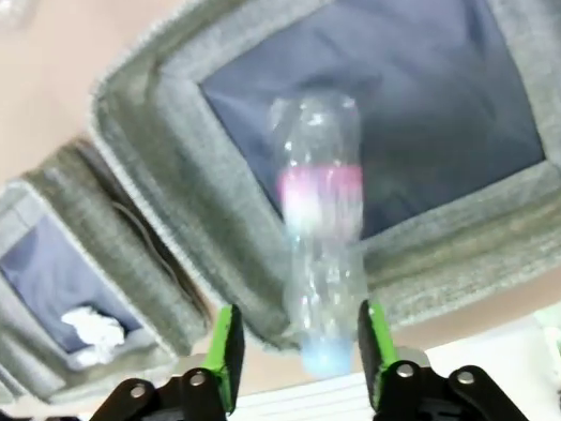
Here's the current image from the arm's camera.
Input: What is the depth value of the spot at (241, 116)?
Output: approx. 27.0 centimeters
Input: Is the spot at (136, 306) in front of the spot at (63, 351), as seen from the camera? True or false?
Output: true
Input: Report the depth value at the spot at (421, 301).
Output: approx. 23.4 centimeters
